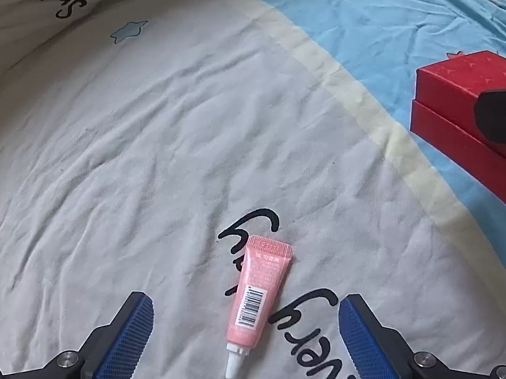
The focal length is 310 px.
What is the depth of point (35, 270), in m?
0.171
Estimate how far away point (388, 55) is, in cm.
19.9
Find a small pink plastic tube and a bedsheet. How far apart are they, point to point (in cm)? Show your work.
Small pink plastic tube: at (266, 259), depth ≈ 15.8 cm
Bedsheet: at (105, 78), depth ≈ 21.4 cm
Offset across the image ≈ 18.3 cm
Depth offset = 21.4 - 15.8 = 5.6 cm
Distance = √(offset across the image² + depth offset²) = √(18.3² + 5.6²) = 19.1 cm
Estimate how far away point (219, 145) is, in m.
0.186
